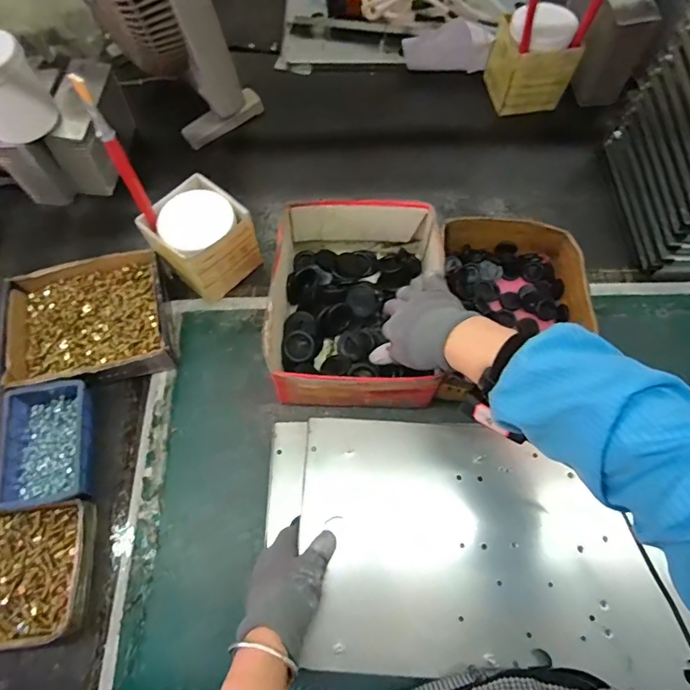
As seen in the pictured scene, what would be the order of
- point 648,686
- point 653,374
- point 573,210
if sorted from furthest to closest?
point 573,210 → point 648,686 → point 653,374

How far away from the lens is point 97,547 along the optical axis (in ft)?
1.760

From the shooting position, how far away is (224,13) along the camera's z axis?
37.05 inches

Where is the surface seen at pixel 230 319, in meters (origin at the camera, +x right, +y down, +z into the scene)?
(-0.165, -0.036, 0.672)

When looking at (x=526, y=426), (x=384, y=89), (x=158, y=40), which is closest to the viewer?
(x=526, y=426)

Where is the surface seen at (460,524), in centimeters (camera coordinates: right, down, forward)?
(13.2, 20.5, 54.1)

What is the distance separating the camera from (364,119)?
0.817m

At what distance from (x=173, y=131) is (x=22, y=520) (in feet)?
2.128

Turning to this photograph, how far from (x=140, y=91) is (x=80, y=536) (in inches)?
31.12

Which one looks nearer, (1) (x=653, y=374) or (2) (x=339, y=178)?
(1) (x=653, y=374)

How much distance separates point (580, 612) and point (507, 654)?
0.292ft

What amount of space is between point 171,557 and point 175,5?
69.1 cm

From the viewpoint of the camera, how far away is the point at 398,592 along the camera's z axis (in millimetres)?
519

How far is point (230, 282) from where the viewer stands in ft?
2.209

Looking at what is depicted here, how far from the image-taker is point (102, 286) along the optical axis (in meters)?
0.664

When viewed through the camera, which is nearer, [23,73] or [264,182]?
[23,73]

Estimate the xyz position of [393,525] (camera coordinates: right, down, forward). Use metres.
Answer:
(0.057, 0.212, 0.552)

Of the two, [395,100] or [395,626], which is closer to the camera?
[395,626]

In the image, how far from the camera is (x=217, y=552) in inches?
21.37

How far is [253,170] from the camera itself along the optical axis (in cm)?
76.4

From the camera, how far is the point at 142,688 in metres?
0.479

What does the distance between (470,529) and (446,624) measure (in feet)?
0.331

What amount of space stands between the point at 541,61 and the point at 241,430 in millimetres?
688
